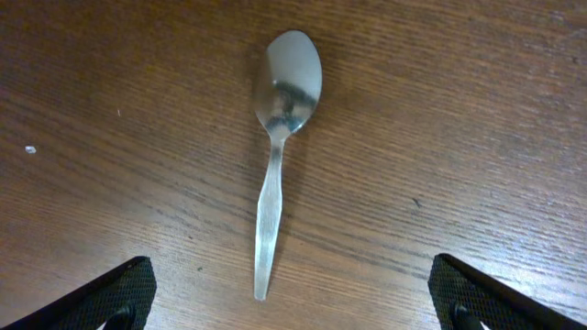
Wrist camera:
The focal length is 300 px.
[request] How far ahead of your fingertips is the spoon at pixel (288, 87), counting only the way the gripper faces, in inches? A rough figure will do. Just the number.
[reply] 2
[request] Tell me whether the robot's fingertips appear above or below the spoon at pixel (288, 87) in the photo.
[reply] Below.
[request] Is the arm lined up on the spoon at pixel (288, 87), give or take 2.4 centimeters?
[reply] No.
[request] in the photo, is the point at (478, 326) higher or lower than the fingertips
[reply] Lower.
